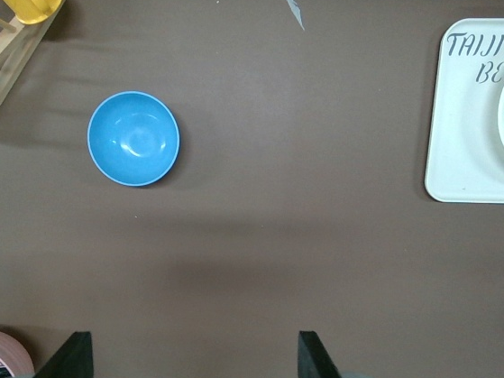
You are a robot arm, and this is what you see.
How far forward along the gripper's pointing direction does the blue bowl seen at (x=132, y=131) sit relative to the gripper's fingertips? 15.2 in
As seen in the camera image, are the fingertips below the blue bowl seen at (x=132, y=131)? yes
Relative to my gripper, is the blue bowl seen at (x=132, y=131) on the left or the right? left
